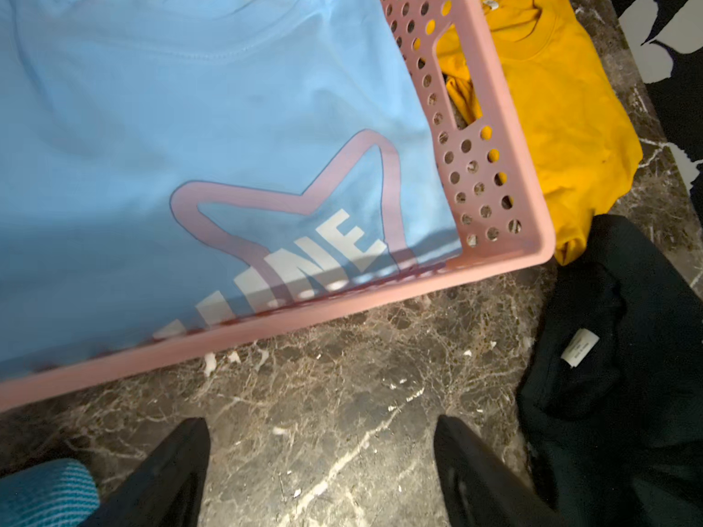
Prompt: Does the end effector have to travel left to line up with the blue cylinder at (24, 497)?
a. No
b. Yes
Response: b

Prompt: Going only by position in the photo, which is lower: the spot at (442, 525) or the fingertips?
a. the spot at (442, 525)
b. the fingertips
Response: a

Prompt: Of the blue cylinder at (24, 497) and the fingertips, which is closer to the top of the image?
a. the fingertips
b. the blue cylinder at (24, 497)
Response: a

